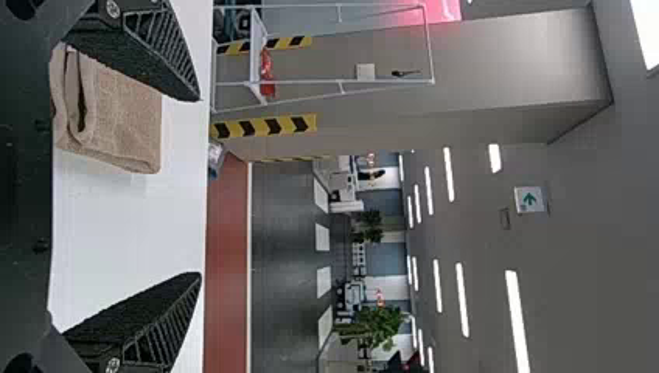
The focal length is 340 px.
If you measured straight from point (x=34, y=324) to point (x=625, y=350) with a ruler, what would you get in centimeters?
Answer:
297
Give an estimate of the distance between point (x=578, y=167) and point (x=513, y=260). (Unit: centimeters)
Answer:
163
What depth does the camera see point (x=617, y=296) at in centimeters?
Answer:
215
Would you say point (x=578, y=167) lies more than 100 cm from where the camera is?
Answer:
yes
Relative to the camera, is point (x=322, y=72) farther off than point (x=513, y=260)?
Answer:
no
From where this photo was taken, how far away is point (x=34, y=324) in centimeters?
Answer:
10
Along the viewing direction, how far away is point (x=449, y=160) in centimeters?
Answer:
643
